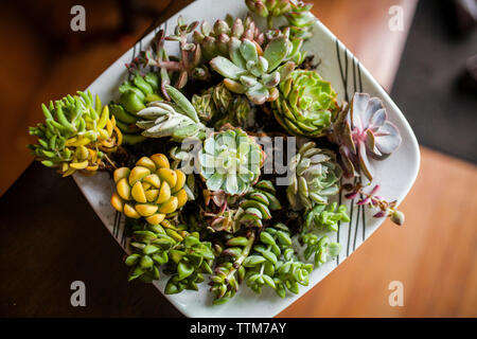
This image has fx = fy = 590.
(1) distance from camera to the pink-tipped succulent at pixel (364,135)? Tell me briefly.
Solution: The camera sees the pink-tipped succulent at pixel (364,135) at a depth of 41cm.
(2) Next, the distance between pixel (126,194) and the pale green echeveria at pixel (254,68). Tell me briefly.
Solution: The straight-line distance between pixel (126,194) and the pale green echeveria at pixel (254,68) is 12cm.
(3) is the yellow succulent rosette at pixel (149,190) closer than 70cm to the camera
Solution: yes
